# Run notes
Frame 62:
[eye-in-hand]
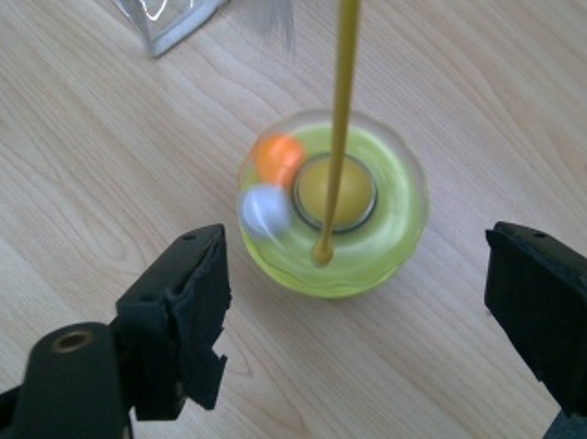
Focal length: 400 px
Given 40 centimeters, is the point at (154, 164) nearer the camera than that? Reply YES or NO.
YES.
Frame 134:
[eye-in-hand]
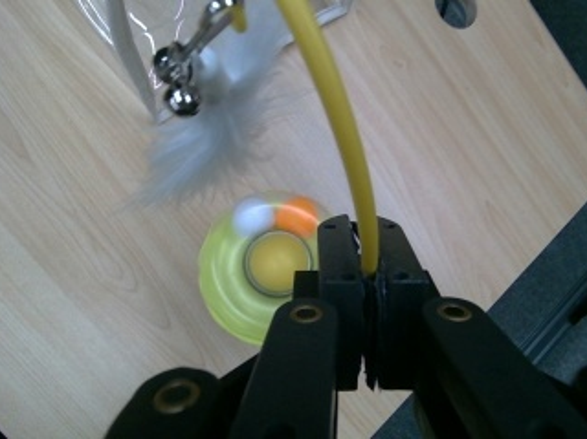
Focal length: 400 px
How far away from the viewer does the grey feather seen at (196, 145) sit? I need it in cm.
Approximately 32.0 centimeters.
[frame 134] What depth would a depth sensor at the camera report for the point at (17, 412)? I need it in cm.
Approximately 28.2 centimeters.
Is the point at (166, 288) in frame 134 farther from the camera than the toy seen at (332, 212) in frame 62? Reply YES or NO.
YES.
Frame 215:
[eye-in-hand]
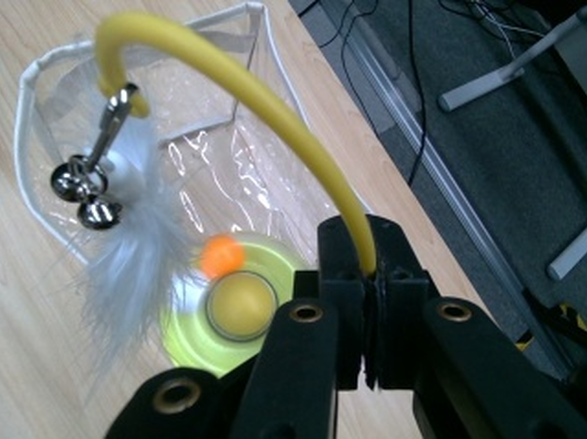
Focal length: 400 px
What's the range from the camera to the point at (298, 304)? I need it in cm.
Approximately 7.5 centimeters.
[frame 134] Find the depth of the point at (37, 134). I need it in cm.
Approximately 29.7 centimeters.
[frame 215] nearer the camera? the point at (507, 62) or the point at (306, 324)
The point at (306, 324).
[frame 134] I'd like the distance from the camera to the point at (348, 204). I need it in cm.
Approximately 34.3 centimeters.
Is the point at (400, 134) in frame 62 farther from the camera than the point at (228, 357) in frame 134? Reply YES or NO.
NO.
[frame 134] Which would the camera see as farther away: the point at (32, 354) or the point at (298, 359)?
The point at (32, 354).
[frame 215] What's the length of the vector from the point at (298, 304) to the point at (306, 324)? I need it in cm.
Approximately 0.6 centimeters.
